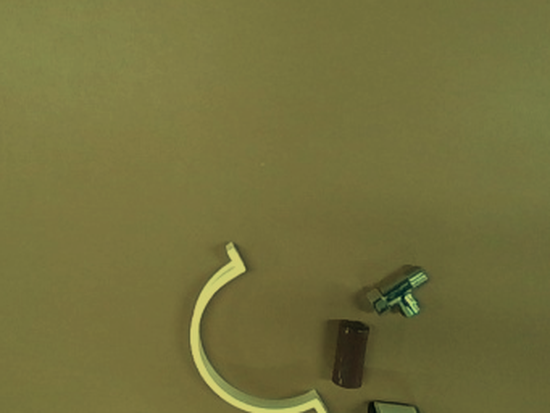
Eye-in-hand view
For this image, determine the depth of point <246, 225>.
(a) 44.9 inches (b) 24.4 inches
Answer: (b)
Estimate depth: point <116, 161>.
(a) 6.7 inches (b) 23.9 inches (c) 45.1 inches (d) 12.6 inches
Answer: (b)
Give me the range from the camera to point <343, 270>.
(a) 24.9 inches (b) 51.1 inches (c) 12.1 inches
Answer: (a)
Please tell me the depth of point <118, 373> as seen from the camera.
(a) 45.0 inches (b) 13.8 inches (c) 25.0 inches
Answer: (c)
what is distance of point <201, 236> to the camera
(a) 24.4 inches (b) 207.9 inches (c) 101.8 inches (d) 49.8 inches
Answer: (a)
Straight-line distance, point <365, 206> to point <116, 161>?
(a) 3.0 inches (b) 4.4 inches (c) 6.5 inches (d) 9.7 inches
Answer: (d)
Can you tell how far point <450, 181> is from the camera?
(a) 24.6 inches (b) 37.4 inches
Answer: (a)
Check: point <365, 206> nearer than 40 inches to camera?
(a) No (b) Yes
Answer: (b)
